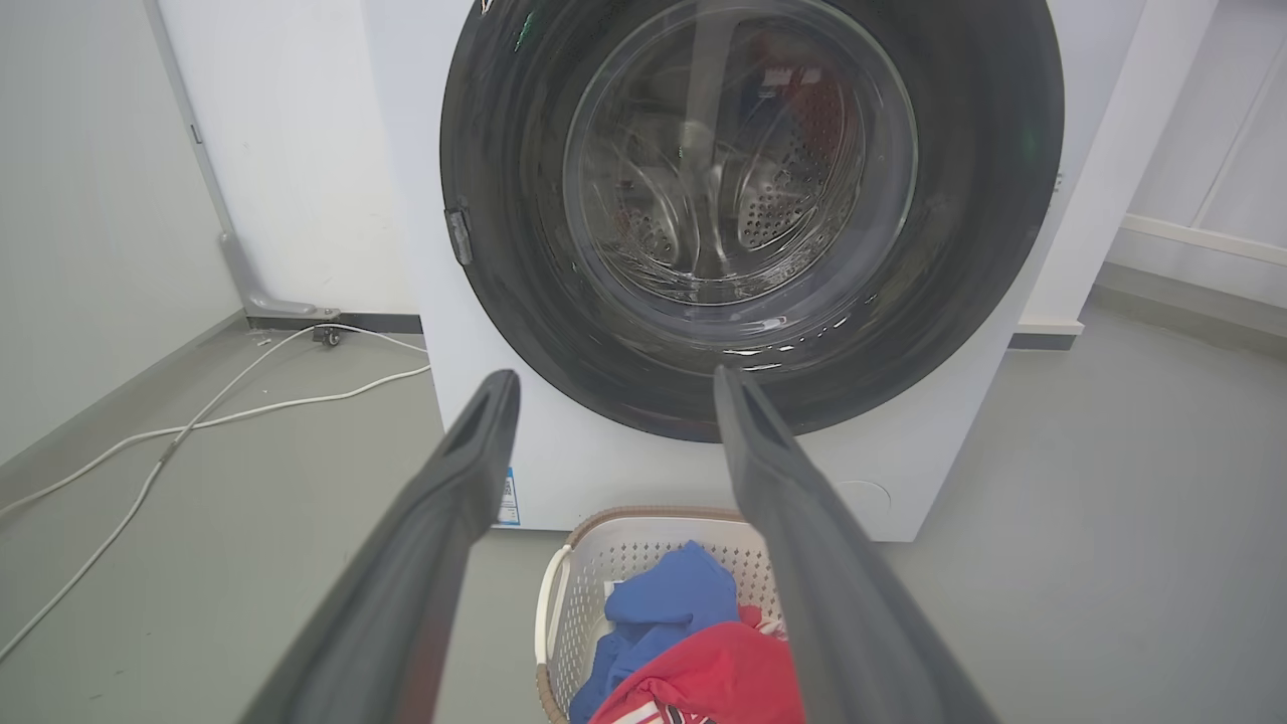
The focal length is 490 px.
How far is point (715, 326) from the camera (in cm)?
51.9
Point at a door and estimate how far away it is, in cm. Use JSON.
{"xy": [985, 202], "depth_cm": 38.9}
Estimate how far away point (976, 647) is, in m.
0.563
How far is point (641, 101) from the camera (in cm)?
42.2
